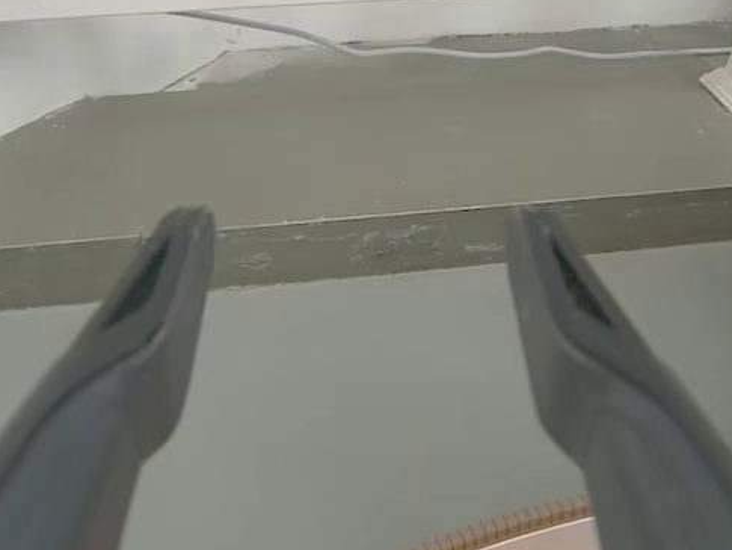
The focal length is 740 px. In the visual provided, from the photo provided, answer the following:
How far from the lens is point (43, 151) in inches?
28.09

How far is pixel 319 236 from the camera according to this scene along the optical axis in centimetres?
65.9

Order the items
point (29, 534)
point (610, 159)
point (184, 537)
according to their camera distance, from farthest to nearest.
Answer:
point (610, 159) → point (184, 537) → point (29, 534)

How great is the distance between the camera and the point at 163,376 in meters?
0.086

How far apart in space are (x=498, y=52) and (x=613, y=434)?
0.853 metres

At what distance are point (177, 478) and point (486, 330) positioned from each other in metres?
0.282

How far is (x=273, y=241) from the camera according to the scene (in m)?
0.656

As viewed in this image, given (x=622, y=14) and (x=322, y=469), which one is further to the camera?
(x=622, y=14)

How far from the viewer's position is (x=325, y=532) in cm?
53.1

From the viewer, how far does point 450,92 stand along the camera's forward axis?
2.644 ft

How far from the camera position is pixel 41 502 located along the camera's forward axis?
68 mm

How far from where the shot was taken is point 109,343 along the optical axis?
0.273 feet

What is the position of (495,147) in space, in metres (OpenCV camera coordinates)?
(0.129, -0.128, 0.735)

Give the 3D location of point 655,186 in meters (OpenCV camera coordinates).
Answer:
(0.268, -0.083, 0.693)

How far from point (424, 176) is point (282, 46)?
0.979 ft

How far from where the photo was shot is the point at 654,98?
0.803 metres

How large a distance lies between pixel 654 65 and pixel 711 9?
0.523 feet

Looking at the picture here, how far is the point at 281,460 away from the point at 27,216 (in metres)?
0.313

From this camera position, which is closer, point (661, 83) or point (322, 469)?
point (322, 469)

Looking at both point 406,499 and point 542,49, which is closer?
point 406,499

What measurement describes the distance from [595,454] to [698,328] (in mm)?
637

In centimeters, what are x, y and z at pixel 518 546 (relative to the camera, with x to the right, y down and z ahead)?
(7.6, 13.5, 39.4)

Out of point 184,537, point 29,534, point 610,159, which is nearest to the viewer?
point 29,534
